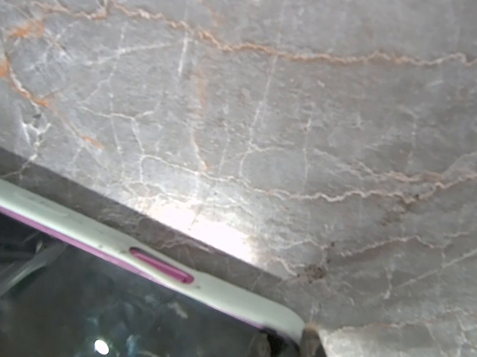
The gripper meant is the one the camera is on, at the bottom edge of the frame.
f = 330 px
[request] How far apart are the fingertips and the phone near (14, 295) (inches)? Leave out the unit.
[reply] 3.5
